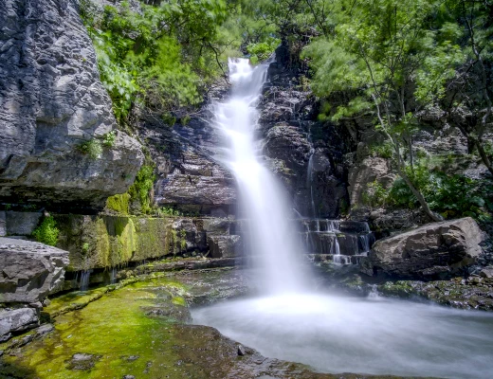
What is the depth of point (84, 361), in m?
2.947
